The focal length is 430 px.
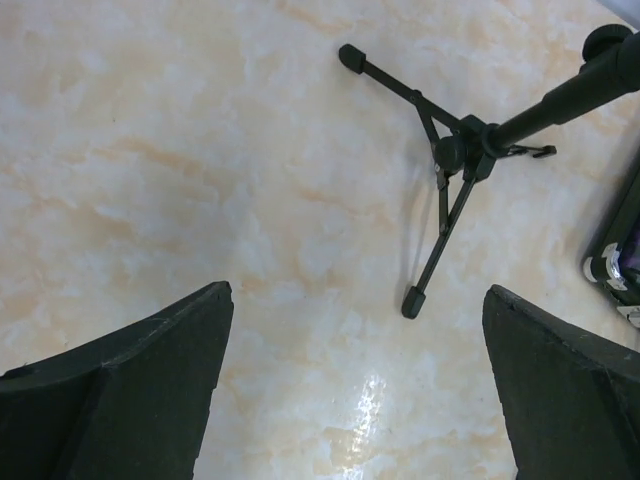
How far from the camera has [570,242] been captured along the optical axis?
35.8cm

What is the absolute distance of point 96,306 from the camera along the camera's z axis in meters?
0.256

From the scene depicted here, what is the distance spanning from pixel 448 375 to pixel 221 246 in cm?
18.6

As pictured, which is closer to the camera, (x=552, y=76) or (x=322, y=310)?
(x=322, y=310)

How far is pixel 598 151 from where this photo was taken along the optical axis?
382 millimetres

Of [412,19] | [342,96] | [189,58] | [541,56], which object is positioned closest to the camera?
[189,58]

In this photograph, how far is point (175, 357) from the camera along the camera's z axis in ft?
0.352

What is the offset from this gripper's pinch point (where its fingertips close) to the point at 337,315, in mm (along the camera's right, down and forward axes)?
(1, 32, 145)

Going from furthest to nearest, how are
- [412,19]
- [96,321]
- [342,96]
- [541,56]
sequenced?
[541,56]
[412,19]
[342,96]
[96,321]

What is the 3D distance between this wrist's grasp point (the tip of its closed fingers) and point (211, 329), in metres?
0.048

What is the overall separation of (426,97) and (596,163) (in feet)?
0.594

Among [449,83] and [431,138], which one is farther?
[449,83]

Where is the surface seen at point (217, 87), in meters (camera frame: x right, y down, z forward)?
(-0.067, -0.101, 0.293)

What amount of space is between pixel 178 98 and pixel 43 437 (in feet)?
0.840

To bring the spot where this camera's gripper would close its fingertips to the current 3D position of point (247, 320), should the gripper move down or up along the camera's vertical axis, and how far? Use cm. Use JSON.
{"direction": "down", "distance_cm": 3.2}

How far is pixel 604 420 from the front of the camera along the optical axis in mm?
72

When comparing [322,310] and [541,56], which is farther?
[541,56]

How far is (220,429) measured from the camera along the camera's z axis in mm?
265

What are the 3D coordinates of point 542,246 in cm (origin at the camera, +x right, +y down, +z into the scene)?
(18.8, 0.5, 34.9)

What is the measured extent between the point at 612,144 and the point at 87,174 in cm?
43.6

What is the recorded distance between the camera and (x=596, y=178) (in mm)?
376

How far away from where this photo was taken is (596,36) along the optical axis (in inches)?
7.52

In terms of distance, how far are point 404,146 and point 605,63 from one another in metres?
0.161

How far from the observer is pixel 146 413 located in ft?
0.307

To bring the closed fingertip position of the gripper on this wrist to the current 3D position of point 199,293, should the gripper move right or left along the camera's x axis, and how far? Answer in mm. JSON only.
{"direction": "left", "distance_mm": 48}

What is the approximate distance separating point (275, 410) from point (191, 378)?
173 millimetres

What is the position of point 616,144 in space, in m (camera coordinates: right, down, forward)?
(0.284, -0.091, 0.389)
